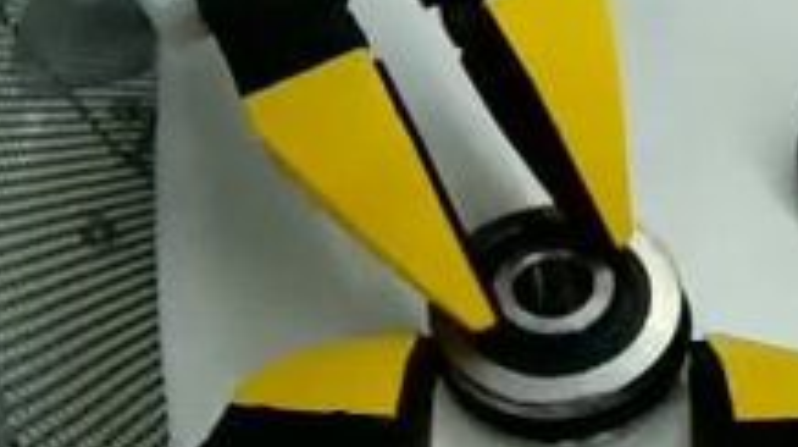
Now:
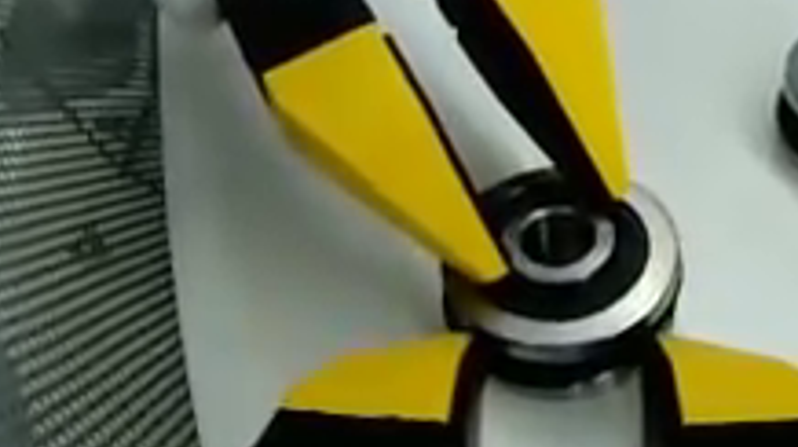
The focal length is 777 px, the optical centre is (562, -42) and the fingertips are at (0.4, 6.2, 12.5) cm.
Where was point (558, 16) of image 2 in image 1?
[567, 47]
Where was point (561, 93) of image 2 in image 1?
[565, 130]
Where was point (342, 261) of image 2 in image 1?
[332, 280]
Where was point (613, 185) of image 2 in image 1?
[616, 230]
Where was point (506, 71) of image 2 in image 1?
[510, 100]
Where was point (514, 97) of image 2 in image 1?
[516, 128]
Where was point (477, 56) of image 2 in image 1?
[481, 81]
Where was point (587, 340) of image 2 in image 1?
[580, 396]
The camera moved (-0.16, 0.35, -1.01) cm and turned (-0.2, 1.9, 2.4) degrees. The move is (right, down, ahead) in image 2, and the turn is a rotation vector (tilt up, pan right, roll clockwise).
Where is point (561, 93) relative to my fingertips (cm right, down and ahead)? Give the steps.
Match in image 1: (565, 130)
Lens distortion: small
Corrected for the turn = (565, 130) rotated by (0.2, -1.9, -2.4) degrees = (546, 127)
Parallax in y = 127 − 93 = 34 px
Pixels from centre = 127 − (-42) = 169 px
Depth = (focal length × move down − pixels from centre × move ahead) / parallax = (777 × 0.35 − 169 × (-1.01)) / 34 = (271.95 − (-170.69)) / 34 = 442.64 / 34 = 13.0 cm
Right of the camera = (x − centre x) × depth / focal length = (561 − 562) × 13.0 / 777 = 0.0 cm
Down from the camera = (y − centre y) × depth / focal length = (93 − (-42)) × 13.0 / 777 = 2.3 cm
From the fingertips = (right, down, depth) − fingertips = (0.0, 2.3, 13.0) − (0.4, 6.2, 12.5) = (-0.4, -3.9, 0.5) cm
Between the fingers? no
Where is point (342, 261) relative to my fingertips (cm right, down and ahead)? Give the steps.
Match in image 1: (332, 280)
Lens distortion: too large to triangulate
Depth by eye ≈ 14.8 cm
Right of the camera ≈ -4.6 cm
Down from the camera ≈ 6.3 cm
From the fingertips = (right, down, depth) − fingertips = (-4.6, 6.3, 14.8) − (0.4, 6.2, 12.5) = (-5.0, 0.1, 2.3) cm
Between the fingers? no
